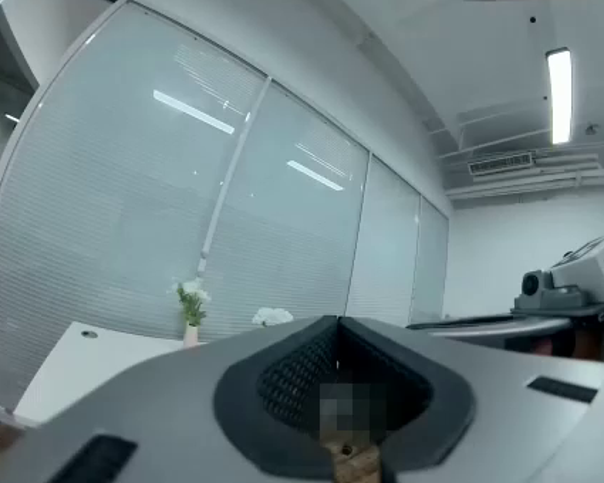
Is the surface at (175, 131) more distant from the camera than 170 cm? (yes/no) no
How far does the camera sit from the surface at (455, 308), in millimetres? ~2702 mm
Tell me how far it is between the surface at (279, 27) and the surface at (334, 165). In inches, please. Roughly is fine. ~48 in
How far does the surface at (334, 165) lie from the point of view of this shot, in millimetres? ~1590 mm
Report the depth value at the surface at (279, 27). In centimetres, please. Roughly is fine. ~122 cm
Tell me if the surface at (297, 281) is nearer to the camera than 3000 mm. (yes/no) yes
